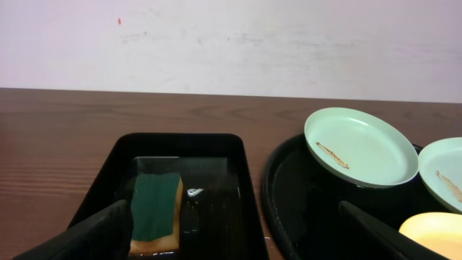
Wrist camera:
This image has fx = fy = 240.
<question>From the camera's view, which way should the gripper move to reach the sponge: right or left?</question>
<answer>left</answer>
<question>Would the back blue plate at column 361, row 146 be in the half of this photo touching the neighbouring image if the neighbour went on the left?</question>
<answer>no</answer>
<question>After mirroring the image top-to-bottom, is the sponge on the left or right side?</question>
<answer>left</answer>
